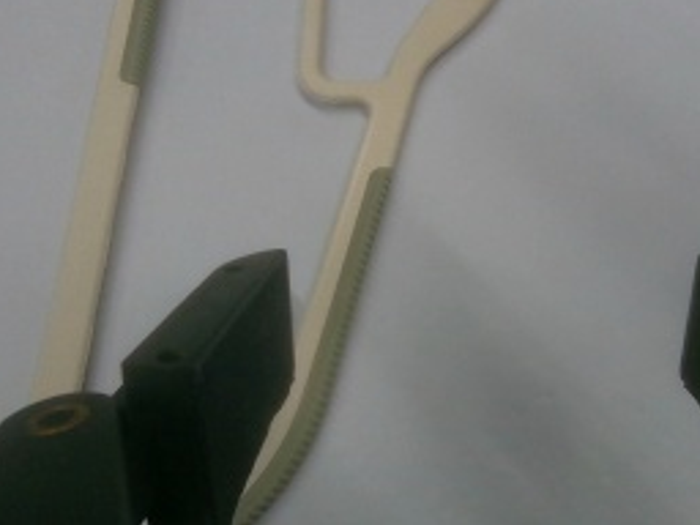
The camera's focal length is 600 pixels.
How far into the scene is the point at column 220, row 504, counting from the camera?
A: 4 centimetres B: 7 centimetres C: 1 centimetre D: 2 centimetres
B

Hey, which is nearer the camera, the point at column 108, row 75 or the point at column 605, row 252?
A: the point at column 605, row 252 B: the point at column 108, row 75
A

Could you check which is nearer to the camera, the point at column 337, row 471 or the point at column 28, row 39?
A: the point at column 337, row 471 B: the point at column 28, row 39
A

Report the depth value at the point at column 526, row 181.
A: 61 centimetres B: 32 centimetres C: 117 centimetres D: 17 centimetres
D

